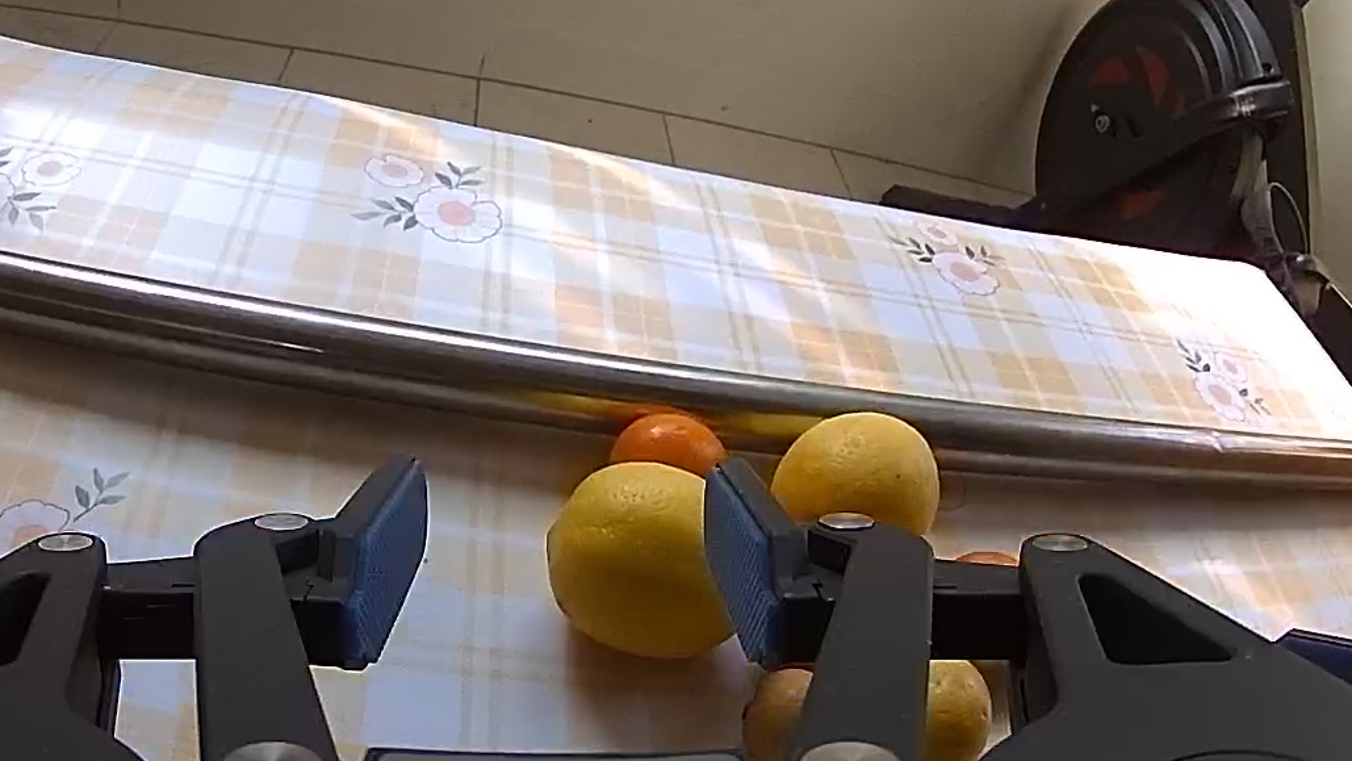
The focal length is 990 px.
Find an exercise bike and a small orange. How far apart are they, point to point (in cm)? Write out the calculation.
Exercise bike: pixel (1180, 125), depth ≈ 111.5 cm
Small orange: pixel (647, 434), depth ≈ 31.2 cm
Difference in the image plane ≈ 82.5 cm
Depth difference = 111.5 − 31.2 = 80.3 cm
Total distance = √(difference in the image plane² + depth difference²) = √(82.5² + 80.3²) = 115.1 cm
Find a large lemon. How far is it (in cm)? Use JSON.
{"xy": [632, 588], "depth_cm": 25.3}
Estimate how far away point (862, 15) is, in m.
1.48
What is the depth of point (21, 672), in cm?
6.7
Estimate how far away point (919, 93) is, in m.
1.56
